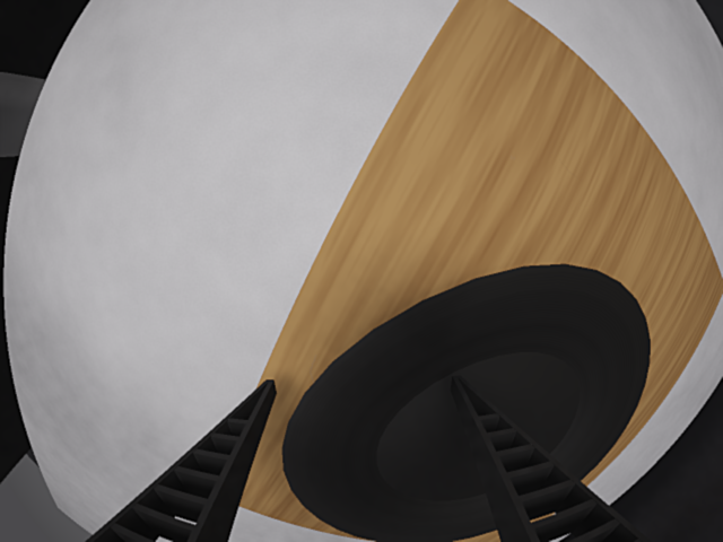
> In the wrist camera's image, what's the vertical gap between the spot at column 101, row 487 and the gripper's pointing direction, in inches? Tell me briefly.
I'd say 8.7 inches down.
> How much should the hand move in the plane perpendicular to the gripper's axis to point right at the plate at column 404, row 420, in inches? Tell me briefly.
0.8 inches to the right and 1.3 inches down, roughly.
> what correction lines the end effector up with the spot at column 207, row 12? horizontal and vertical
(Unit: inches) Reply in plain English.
Needs 2.7 inches to the left and 6.4 inches up to point at the spot at column 207, row 12.
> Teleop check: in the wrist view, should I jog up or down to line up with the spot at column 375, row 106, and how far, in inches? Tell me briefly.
Looks like 4.3 inches up.
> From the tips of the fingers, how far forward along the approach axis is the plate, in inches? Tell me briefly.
Close to 0.6 inches.
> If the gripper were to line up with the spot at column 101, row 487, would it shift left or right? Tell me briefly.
Left!
